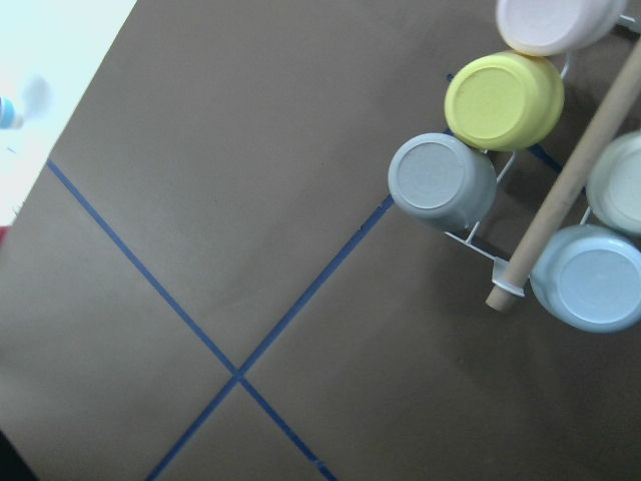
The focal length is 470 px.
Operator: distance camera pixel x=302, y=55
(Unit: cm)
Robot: 50.0
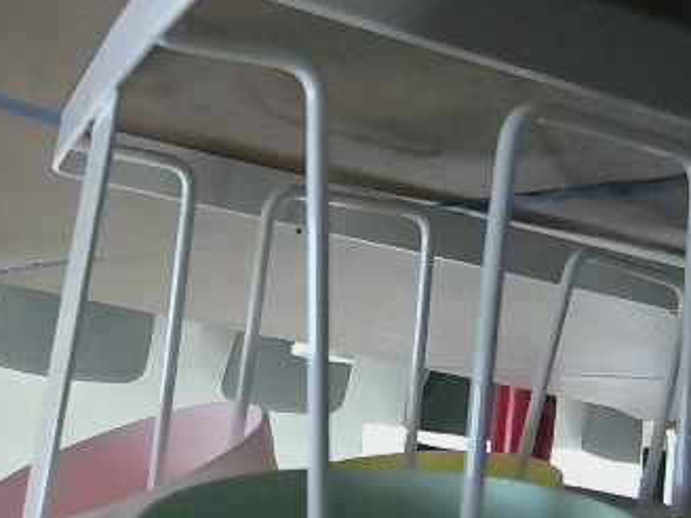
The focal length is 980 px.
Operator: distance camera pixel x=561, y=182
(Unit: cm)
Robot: 24.3
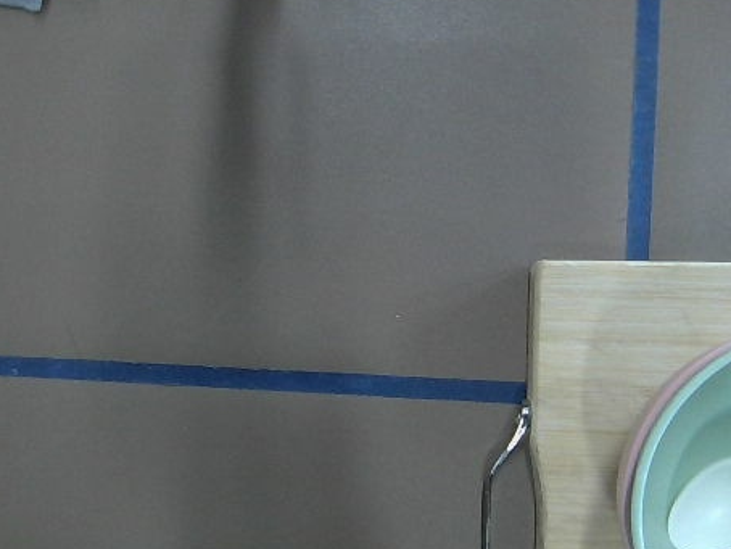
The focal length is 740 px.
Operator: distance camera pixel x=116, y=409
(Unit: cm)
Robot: 34.9
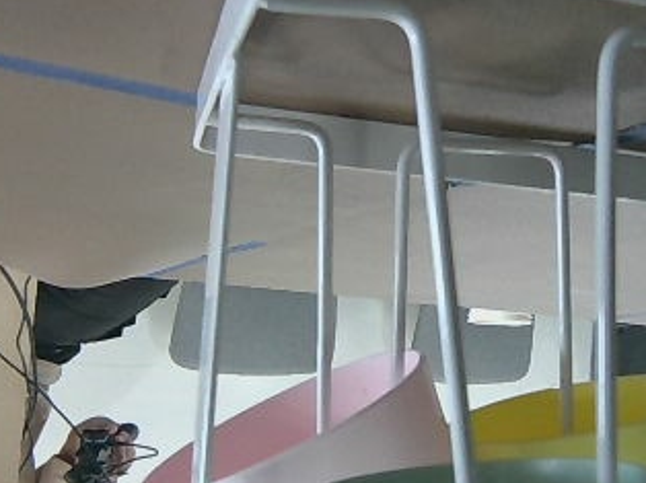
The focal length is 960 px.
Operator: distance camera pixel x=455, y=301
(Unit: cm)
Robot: 15.2
